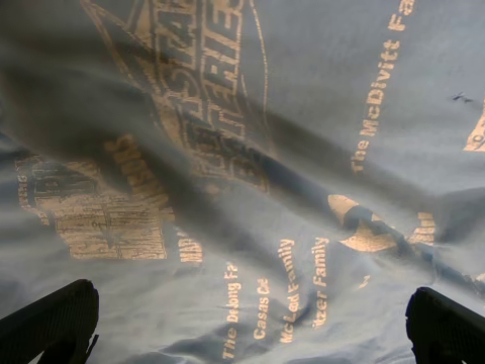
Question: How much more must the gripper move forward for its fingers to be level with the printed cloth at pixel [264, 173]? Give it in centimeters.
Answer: 7.0 cm

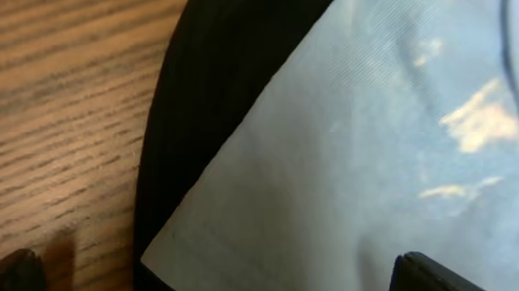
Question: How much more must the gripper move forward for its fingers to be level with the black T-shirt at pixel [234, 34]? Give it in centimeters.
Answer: 5.5 cm

